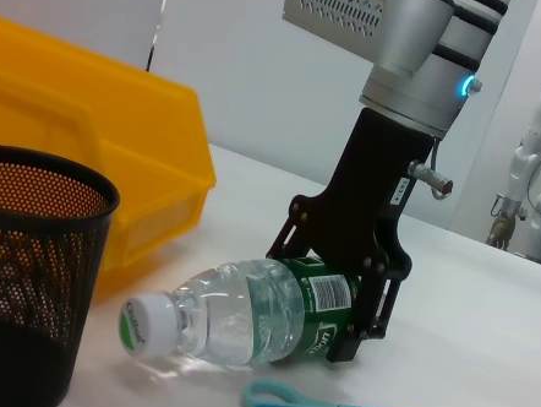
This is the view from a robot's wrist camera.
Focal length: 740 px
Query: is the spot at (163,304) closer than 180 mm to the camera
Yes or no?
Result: No.
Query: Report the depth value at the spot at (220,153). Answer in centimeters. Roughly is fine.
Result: 87 cm.
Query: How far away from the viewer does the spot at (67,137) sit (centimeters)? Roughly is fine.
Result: 43 cm.
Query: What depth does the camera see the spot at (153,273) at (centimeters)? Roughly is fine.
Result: 53 cm.
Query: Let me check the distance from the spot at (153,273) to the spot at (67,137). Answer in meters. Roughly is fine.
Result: 0.13 m.
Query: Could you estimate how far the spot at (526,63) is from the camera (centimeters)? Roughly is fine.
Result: 247 cm.
